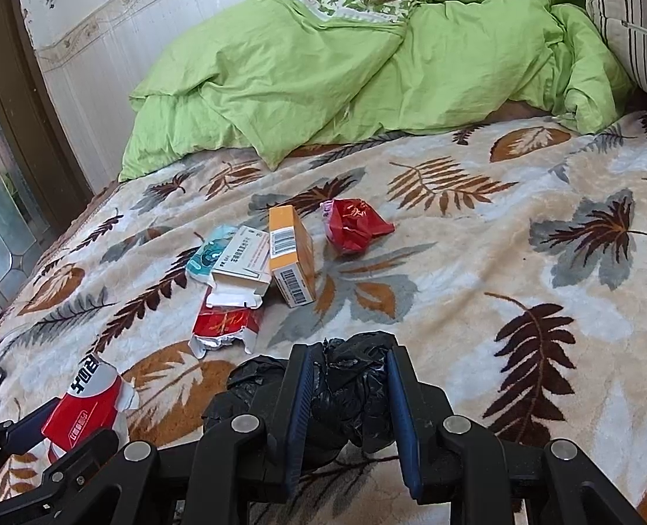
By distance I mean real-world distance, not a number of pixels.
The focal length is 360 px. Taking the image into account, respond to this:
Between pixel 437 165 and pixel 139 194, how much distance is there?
59.0 centimetres

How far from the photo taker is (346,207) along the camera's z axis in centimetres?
34.6

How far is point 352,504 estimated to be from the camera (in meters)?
0.161

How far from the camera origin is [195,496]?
5.4cm

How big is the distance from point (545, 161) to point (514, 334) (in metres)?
0.296

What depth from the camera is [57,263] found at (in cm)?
54.8

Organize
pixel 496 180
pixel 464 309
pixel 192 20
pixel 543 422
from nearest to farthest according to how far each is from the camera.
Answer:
1. pixel 543 422
2. pixel 464 309
3. pixel 496 180
4. pixel 192 20

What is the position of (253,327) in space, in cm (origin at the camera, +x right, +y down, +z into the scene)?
(-5.8, 5.3, 28.7)

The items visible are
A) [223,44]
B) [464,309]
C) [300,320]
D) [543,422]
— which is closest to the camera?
[543,422]

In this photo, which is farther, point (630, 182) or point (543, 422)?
point (630, 182)

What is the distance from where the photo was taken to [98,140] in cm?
107.2

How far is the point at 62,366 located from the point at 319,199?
377mm

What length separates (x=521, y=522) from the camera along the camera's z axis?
3.55 inches

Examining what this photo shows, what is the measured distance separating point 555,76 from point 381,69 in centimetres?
33.0

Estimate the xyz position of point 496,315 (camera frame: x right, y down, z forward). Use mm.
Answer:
(125, 39, 238)

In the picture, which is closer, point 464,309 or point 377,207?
point 464,309

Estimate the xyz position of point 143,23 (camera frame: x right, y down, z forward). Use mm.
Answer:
(-558, -717, 807)

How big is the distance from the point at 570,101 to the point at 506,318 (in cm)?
44.6

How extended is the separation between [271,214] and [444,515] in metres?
0.300

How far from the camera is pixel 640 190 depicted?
0.943 feet

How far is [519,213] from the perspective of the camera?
302mm

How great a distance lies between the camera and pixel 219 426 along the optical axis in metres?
0.078
